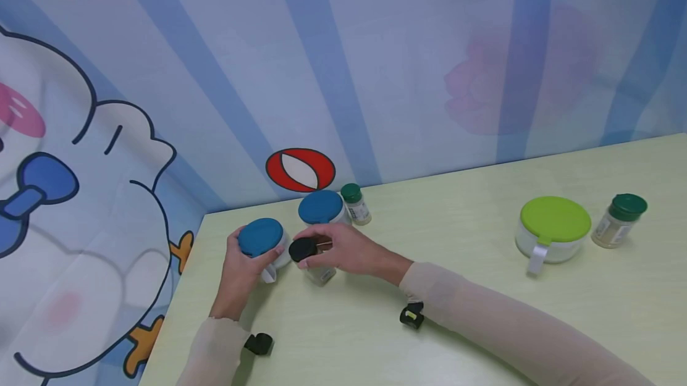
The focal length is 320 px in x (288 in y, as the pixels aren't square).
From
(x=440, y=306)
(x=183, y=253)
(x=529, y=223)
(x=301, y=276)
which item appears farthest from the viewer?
(x=183, y=253)

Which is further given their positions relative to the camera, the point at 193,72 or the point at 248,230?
the point at 248,230

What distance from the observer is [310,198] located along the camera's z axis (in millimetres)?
596

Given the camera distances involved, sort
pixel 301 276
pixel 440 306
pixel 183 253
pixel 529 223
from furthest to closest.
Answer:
pixel 183 253
pixel 301 276
pixel 529 223
pixel 440 306

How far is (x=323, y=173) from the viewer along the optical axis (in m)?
0.67

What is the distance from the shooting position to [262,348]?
489mm

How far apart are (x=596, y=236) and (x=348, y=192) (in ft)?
1.28

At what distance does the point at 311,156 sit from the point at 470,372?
463 millimetres

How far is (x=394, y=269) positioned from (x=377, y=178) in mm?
299

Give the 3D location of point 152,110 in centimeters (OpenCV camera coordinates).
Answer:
(-32.7, -15.6, 54.7)

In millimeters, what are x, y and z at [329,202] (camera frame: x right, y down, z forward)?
(-25, 19, 580)

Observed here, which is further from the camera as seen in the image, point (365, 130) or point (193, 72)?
point (365, 130)

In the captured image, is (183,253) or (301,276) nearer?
(301,276)

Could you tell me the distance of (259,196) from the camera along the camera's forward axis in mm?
732

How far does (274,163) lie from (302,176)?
0.07m

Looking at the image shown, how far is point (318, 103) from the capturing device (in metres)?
0.53

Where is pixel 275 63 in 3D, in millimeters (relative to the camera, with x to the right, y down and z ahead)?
(-101, -213, 471)

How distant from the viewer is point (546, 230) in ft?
1.45

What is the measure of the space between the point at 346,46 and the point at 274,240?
0.36m

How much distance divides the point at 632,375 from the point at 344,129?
0.49m

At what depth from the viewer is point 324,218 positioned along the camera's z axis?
1.829 ft

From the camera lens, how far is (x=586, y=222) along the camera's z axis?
1.436 ft

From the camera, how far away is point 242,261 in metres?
0.53
